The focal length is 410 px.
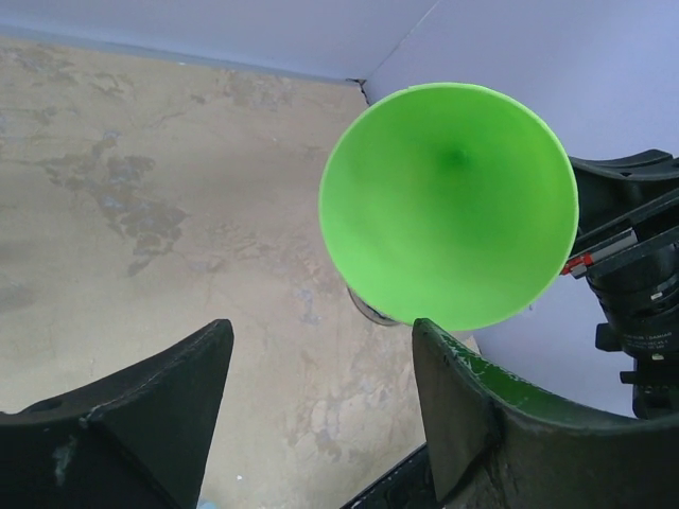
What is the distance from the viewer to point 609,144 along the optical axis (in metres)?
0.656

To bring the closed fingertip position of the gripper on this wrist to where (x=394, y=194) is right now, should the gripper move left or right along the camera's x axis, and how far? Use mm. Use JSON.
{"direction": "right", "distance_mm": 31}

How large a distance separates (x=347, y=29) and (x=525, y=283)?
766 millimetres

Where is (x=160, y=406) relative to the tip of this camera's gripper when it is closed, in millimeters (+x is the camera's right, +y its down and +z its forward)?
(-31, 7, -61)

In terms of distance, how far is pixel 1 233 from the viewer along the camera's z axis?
16.89 inches

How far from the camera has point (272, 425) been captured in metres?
0.520

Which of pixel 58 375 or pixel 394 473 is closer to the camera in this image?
pixel 58 375

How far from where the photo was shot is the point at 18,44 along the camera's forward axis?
515 millimetres

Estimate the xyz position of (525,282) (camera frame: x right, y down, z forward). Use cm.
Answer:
(7.5, 1.0, 17.0)

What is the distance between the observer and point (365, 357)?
64.7cm

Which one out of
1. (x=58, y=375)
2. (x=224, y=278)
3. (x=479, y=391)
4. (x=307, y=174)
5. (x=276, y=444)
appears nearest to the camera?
(x=479, y=391)

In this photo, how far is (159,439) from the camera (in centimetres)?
8.7

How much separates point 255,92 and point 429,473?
2.261ft

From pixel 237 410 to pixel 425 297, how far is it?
1.298 feet

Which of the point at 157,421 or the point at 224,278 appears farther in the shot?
the point at 224,278

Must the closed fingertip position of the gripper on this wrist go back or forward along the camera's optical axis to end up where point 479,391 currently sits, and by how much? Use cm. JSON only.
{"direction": "back", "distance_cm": 6.7}

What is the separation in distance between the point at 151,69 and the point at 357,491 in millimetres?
678

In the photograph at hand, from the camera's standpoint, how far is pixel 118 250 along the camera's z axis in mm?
491

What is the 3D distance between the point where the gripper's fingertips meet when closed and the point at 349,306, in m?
0.522

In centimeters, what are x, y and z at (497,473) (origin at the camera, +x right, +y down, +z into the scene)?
(2.6, 3.6, 6.9)

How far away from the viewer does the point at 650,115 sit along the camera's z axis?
0.612m

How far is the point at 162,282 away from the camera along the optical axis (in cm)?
50.9

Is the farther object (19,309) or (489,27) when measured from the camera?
(489,27)

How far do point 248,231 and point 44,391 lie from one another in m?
0.311

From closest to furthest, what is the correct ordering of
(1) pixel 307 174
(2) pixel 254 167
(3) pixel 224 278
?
(3) pixel 224 278 < (2) pixel 254 167 < (1) pixel 307 174

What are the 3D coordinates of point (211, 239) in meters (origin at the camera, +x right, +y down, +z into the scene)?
(-0.184, -0.026, 0.569)

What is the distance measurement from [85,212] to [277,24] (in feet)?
1.499
